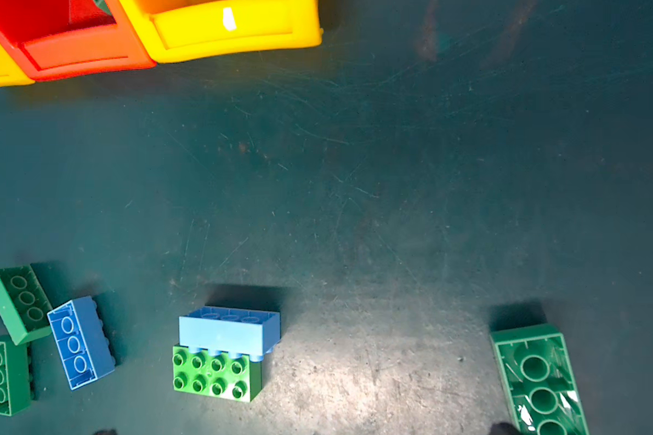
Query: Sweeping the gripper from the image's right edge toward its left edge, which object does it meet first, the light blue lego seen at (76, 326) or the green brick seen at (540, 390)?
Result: The green brick.
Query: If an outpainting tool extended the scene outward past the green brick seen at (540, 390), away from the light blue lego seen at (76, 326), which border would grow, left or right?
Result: Right.
